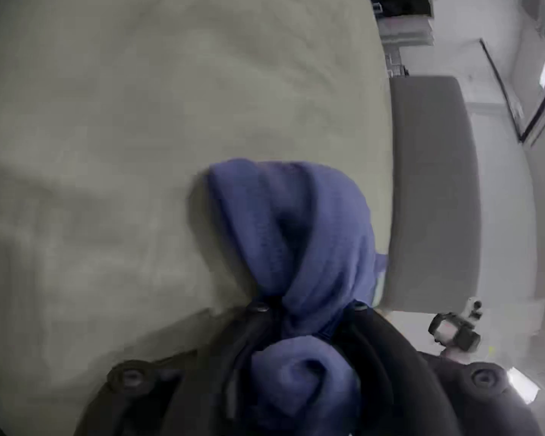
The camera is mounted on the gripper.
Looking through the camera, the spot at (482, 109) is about 431 cm away.
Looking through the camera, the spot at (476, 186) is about 74 cm away.
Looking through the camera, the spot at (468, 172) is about 78 cm away.
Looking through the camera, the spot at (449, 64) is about 437 cm away.
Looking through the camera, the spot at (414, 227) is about 90 cm away.
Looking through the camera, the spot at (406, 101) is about 104 cm away.
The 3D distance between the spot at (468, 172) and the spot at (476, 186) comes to 9 cm.
